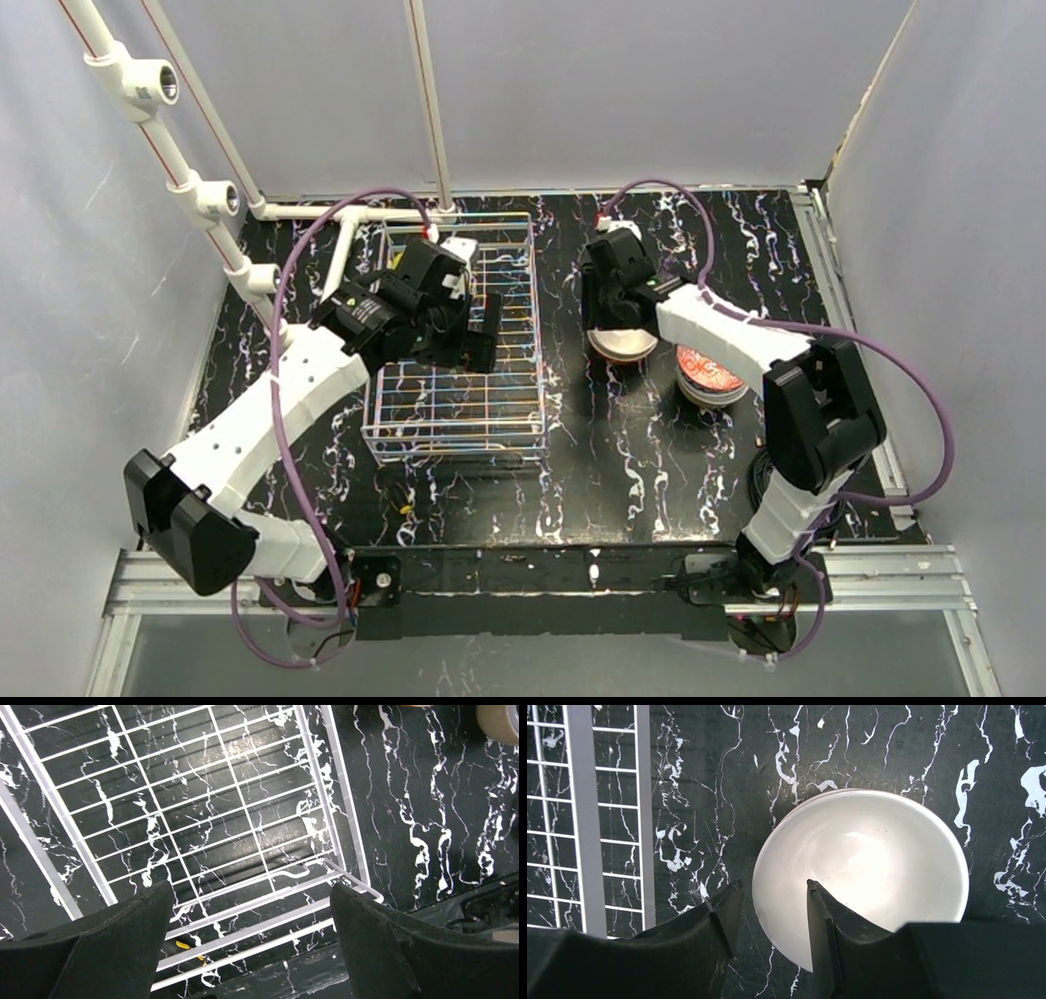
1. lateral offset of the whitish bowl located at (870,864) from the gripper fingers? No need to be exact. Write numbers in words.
right seven centimetres
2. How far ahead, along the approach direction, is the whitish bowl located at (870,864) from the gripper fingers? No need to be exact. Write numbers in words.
four centimetres
